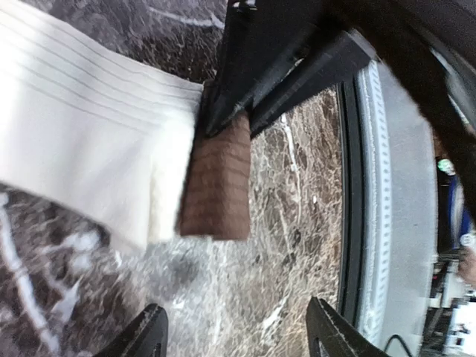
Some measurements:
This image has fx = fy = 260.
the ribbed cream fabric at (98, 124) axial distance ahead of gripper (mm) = 37
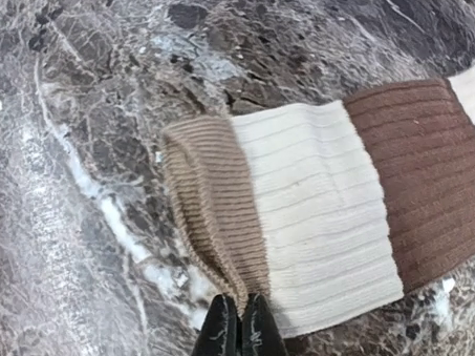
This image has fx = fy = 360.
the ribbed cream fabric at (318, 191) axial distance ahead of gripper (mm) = 30
